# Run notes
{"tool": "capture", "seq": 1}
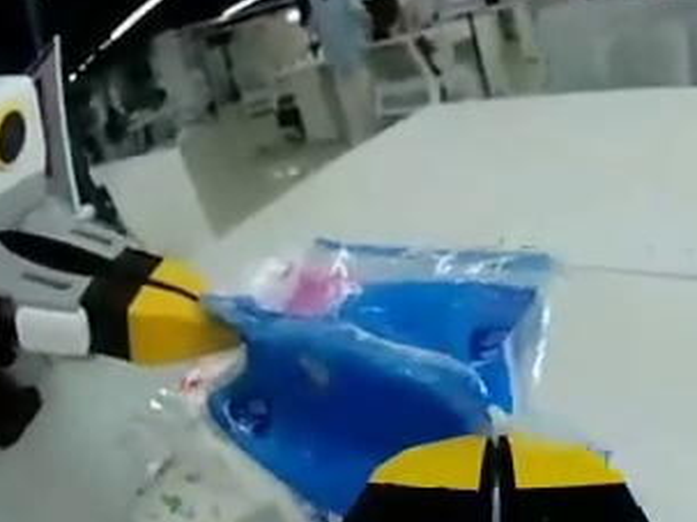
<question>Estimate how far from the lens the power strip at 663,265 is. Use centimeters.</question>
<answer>34.6 centimetres</answer>
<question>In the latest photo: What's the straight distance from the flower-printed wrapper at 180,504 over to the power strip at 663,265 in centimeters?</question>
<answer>40.4 centimetres</answer>
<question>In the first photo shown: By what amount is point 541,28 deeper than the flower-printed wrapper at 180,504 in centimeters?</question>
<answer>76.8 centimetres</answer>
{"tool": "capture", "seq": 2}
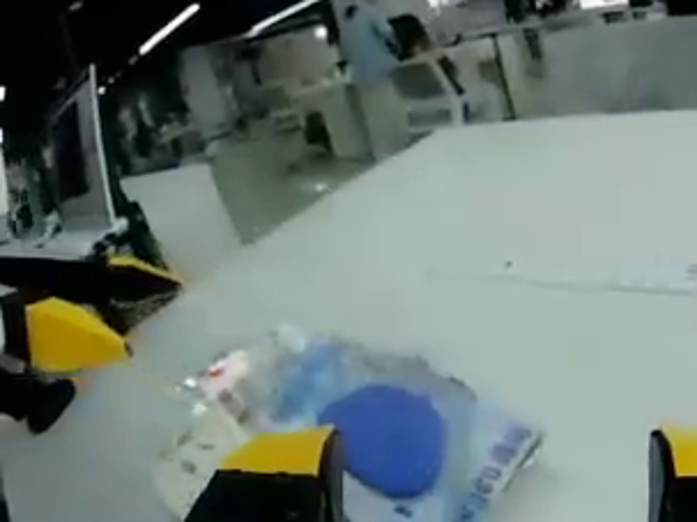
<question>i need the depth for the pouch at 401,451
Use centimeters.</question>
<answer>30.5 centimetres</answer>
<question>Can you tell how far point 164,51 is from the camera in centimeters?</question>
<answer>497.8 centimetres</answer>
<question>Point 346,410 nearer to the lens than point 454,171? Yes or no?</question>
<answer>yes</answer>
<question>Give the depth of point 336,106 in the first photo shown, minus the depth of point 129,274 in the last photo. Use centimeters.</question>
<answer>379.4 centimetres</answer>
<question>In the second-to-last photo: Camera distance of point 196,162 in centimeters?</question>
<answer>496.4 centimetres</answer>
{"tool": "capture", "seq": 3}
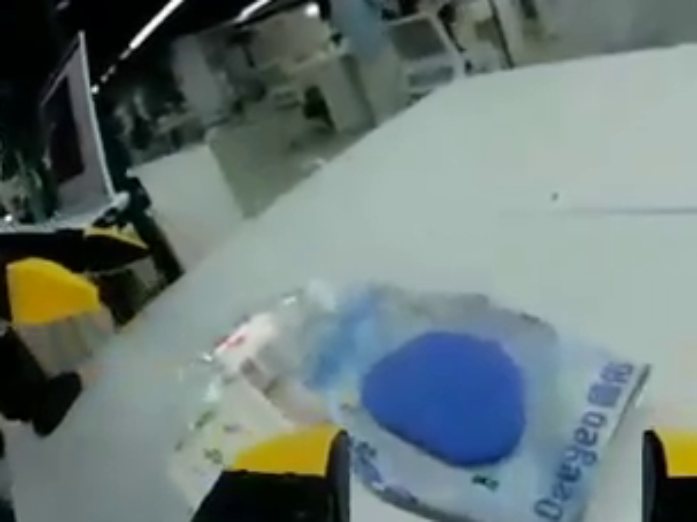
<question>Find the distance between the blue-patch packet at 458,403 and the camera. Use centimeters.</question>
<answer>25.5 centimetres</answer>
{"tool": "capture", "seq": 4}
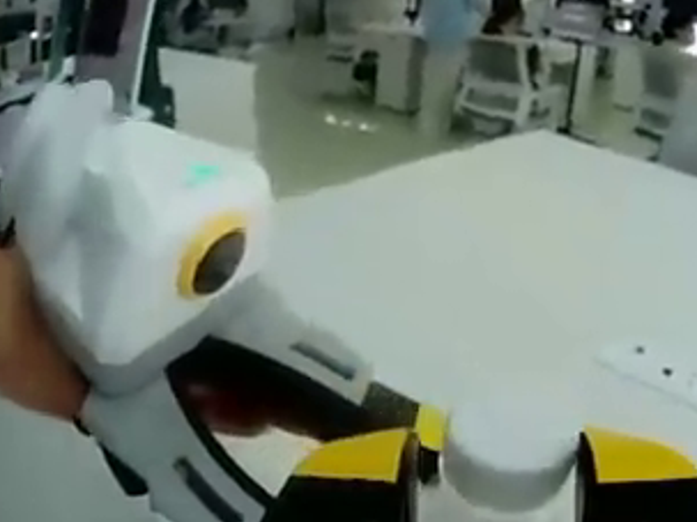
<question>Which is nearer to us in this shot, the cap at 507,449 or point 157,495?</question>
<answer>the cap at 507,449</answer>
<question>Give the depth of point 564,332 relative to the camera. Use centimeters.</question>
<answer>39.3 centimetres</answer>
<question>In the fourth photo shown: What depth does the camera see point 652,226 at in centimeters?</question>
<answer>56.2 centimetres</answer>
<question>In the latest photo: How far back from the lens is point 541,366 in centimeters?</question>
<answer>36.1 centimetres</answer>
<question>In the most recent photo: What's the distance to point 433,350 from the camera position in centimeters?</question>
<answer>39.0 centimetres</answer>
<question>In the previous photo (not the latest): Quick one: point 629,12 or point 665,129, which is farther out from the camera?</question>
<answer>point 629,12</answer>
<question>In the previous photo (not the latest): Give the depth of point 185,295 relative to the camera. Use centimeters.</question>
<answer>65.4 centimetres</answer>
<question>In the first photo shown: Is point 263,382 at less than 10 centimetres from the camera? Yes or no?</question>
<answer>no</answer>
